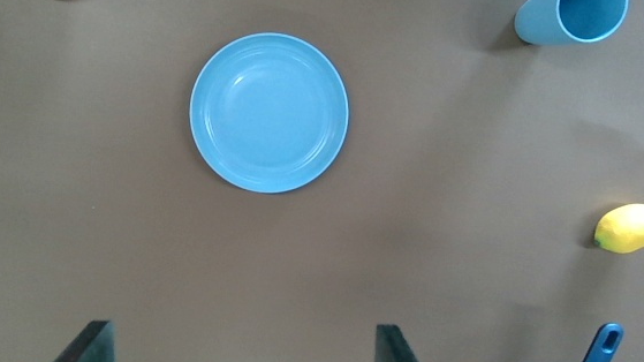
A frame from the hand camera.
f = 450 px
Query: Is my end effector aligned on the blue plate seen at column 269, row 112 inside 2 in?
Result: no
Query: Robot self-check: advance 7.1 in in gripper direction; still short of the blue plate seen at column 269, row 112?
Result: yes
